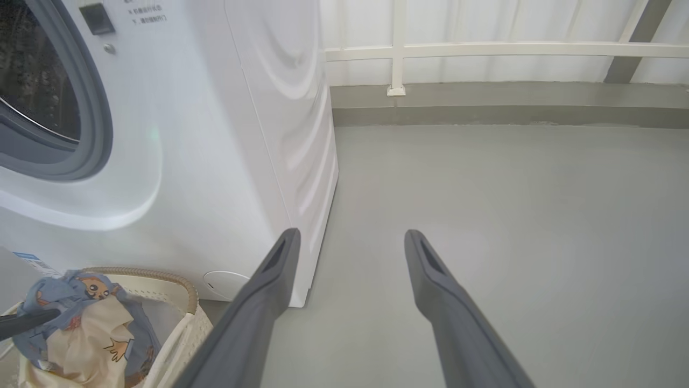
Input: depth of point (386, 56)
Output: about 1032 mm
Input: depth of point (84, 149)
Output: about 308 mm
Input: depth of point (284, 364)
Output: about 439 mm
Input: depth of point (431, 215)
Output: about 671 mm
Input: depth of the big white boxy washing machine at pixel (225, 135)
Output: about 250 mm
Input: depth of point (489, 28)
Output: about 946 mm
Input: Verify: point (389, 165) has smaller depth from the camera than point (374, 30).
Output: yes
